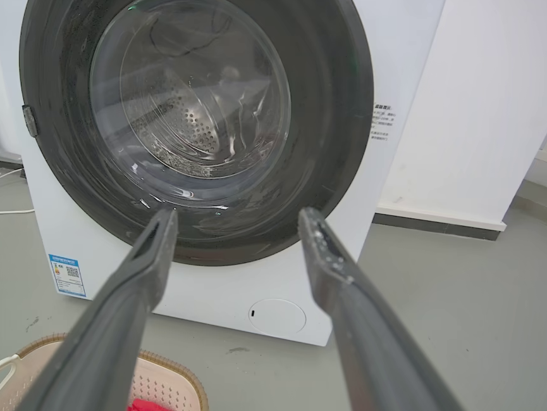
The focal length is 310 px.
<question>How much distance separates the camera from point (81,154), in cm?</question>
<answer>Measured from the camera, point (81,154) is 45.9 centimetres away.</answer>
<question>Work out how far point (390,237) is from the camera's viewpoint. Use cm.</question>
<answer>From the viewpoint of this photo, point (390,237) is 117.0 centimetres away.</answer>
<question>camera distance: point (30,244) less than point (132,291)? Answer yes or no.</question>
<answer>No</answer>
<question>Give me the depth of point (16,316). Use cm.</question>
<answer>The picture puts point (16,316) at a depth of 63.3 centimetres.</answer>
